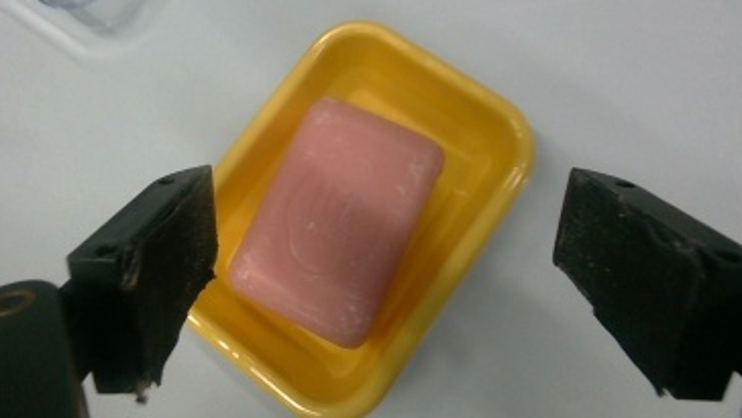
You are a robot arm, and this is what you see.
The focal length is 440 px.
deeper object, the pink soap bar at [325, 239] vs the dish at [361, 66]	dish
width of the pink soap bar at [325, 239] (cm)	4.9
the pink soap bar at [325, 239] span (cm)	7.3
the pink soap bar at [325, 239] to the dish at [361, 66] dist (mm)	75
